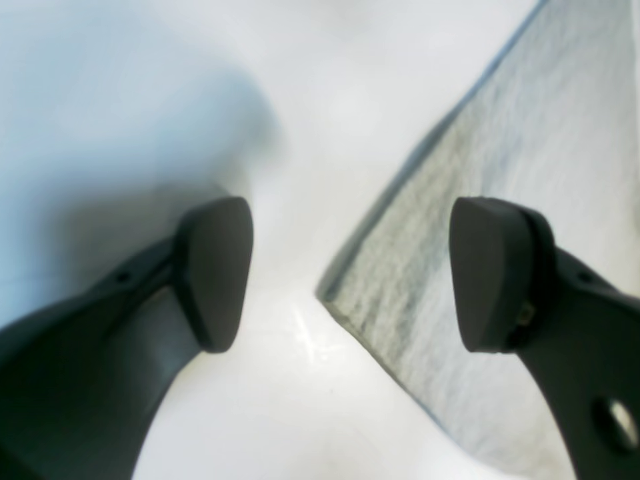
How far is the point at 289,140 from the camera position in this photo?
5.22 inches

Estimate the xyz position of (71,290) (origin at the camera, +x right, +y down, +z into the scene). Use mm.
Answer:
(-63, 13, 100)

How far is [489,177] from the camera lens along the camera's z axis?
0.689 ft

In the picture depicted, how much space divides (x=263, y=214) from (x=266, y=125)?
0.031 meters

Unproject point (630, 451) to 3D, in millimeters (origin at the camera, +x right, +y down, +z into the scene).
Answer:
(53, 36, 55)

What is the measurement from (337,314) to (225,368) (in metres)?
0.047

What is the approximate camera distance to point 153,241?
0.110m

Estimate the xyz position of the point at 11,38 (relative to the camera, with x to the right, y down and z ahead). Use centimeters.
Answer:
(-7.0, -4.6, 9.0)

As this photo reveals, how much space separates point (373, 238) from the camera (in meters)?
0.158

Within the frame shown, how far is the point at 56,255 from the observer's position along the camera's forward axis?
9.8cm

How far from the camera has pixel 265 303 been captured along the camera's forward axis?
0.132m

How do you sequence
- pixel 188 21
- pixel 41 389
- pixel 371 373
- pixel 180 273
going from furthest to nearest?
pixel 371 373 → pixel 188 21 → pixel 180 273 → pixel 41 389

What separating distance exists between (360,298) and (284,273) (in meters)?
0.039

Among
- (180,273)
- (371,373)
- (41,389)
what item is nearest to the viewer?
(41,389)

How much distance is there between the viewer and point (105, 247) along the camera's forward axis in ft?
0.340

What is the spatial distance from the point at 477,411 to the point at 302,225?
0.595 feet

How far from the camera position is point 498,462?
0.243 meters

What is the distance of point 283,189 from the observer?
13.3 cm

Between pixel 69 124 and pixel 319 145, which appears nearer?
pixel 69 124

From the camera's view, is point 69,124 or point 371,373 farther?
point 371,373

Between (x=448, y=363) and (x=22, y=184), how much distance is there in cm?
19.9

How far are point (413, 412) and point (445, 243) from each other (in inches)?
3.58
